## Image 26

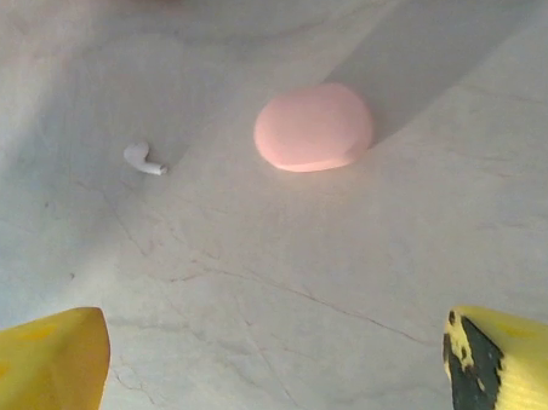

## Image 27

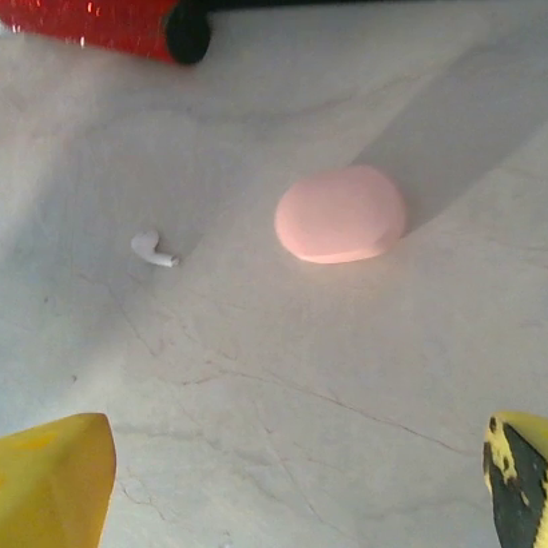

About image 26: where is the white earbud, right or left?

left

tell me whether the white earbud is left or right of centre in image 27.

left

